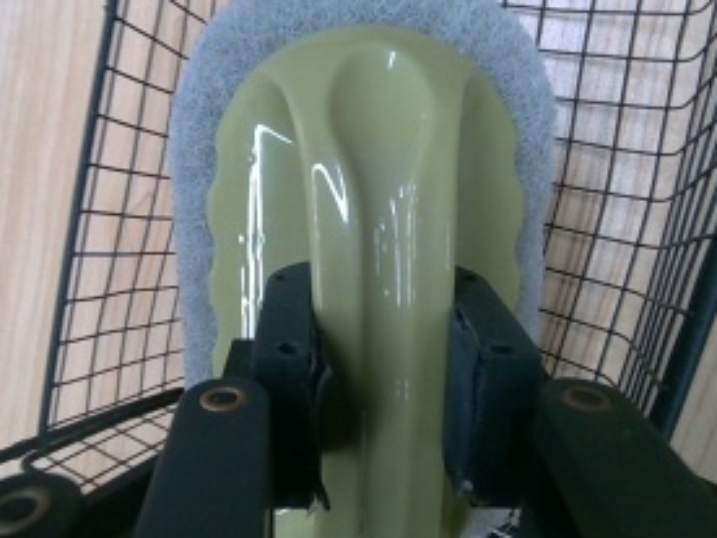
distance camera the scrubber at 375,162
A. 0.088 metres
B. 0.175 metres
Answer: A. 0.088 metres
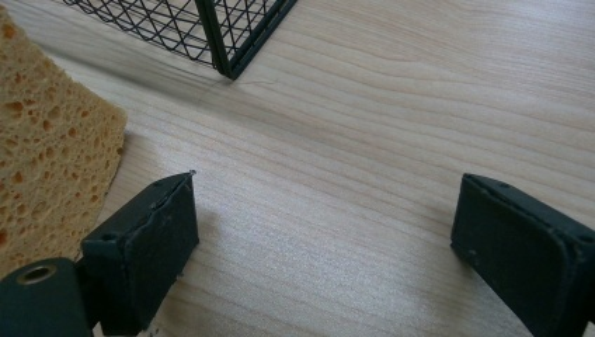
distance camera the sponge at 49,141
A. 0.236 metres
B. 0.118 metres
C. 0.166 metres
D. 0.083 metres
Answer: D. 0.083 metres
